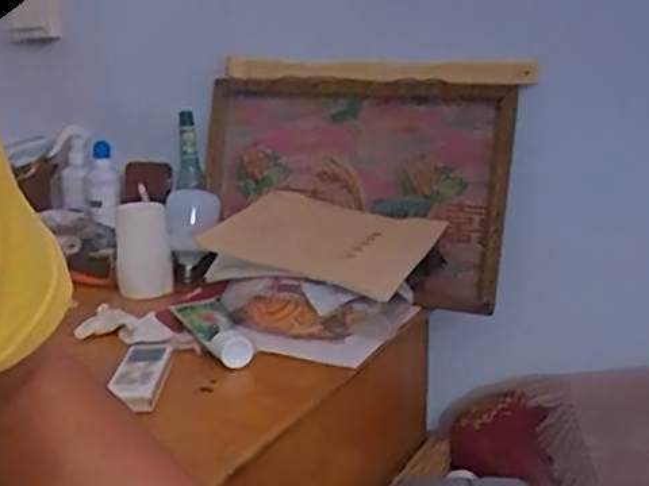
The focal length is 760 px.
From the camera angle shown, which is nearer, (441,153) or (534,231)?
(441,153)

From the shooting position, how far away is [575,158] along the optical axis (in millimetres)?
912

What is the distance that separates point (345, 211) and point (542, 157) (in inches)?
11.22

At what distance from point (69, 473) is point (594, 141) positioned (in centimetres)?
65.7

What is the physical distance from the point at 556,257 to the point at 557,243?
30 millimetres

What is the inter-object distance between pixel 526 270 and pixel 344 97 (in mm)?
400

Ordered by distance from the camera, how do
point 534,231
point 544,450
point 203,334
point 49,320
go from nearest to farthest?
point 49,320 < point 203,334 < point 544,450 < point 534,231

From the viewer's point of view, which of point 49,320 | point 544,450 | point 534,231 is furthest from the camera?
point 534,231

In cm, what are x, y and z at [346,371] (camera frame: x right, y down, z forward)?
(2.3, 13.2, 77.7)

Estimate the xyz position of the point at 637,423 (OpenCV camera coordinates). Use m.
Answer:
(0.375, 0.217, 0.896)

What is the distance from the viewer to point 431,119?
3.070ft

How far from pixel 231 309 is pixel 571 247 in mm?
447

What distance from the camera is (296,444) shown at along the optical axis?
2.611 ft

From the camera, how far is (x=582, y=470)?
0.896 metres

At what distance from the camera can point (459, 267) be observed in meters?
0.935

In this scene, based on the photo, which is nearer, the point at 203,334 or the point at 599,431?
the point at 203,334

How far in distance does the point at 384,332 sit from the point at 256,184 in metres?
0.332

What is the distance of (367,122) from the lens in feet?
3.283

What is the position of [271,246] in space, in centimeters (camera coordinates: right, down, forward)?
(-6.7, 0.4, 96.3)

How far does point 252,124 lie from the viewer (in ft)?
3.550

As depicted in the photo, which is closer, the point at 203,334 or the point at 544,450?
the point at 203,334

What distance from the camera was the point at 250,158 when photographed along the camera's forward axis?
107.0 cm

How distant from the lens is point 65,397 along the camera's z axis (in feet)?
1.383
